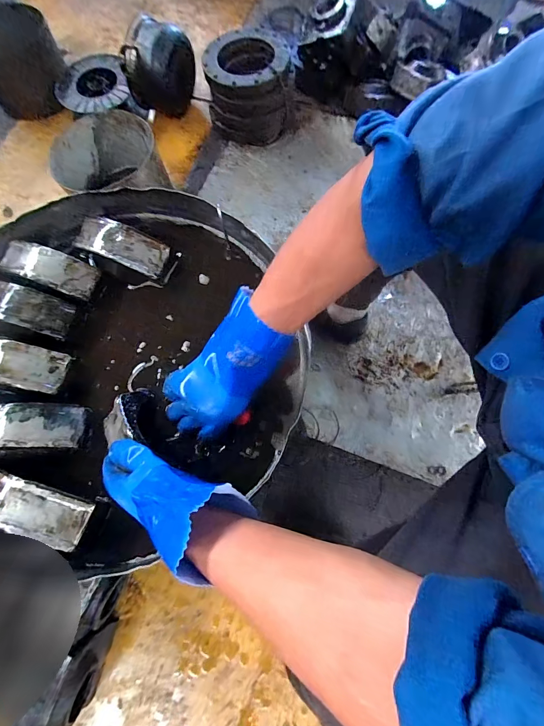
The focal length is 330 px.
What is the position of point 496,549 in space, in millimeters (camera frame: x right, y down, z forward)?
(227, 189, 338)

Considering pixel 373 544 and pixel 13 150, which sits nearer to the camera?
pixel 373 544

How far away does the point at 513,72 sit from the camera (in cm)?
18.9

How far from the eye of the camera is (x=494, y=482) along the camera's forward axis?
42.7cm

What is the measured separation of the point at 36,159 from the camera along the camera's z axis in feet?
3.662

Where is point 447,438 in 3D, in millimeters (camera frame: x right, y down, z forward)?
(424, 182, 811)

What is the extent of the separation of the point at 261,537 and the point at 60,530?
11.00 inches

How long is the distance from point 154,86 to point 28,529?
1257 millimetres

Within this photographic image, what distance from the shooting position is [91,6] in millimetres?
1371

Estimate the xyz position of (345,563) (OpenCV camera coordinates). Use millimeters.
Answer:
(56, 154, 257)

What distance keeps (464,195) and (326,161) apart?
106.6cm

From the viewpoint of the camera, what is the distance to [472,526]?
14.38 inches

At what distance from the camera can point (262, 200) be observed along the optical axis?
3.425 ft

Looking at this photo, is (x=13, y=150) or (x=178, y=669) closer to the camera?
(x=178, y=669)

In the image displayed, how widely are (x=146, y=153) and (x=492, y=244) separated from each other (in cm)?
112.6

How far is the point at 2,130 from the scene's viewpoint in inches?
46.86

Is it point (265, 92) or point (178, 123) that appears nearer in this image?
point (265, 92)

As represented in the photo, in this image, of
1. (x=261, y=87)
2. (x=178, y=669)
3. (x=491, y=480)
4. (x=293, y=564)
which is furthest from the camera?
(x=261, y=87)

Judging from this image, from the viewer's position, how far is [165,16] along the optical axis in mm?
1336

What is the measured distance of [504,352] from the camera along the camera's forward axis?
38.0cm

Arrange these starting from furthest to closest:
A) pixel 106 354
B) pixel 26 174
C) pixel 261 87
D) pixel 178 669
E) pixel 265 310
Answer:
pixel 26 174, pixel 261 87, pixel 178 669, pixel 106 354, pixel 265 310

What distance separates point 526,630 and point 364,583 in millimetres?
94

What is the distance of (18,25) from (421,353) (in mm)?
1574
